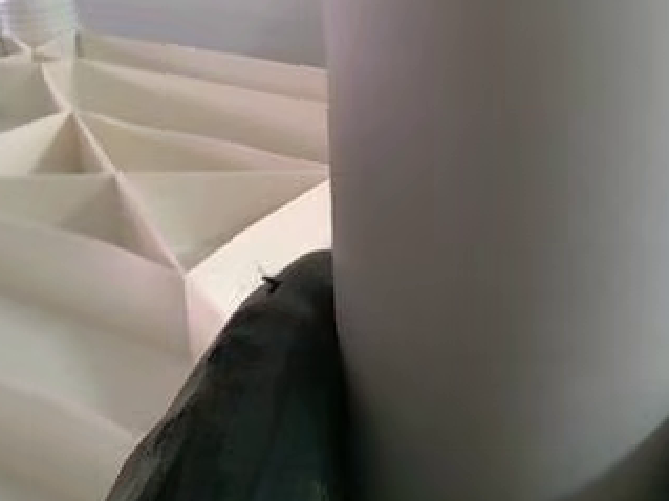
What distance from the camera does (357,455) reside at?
7.7cm

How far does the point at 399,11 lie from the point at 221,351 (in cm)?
3.2

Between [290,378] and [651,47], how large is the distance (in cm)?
3.7

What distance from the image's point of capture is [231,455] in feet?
0.205

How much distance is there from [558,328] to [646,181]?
0.041 feet

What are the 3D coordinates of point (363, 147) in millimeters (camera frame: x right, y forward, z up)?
(2, 65, 8)

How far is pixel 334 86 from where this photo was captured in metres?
0.068

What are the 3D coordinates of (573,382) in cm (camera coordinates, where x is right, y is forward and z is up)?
(1.8, 6.3, -1.0)

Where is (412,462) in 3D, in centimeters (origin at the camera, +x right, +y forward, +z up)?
(0.7, 7.2, -1.8)

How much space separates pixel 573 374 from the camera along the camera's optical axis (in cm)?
6.3

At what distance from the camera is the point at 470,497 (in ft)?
0.230

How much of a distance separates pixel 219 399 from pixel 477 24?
3.4 cm

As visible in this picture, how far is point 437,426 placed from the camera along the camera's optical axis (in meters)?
0.069

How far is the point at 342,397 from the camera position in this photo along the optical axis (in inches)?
2.95

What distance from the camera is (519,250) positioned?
60 mm

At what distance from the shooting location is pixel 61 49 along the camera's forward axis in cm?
52.0
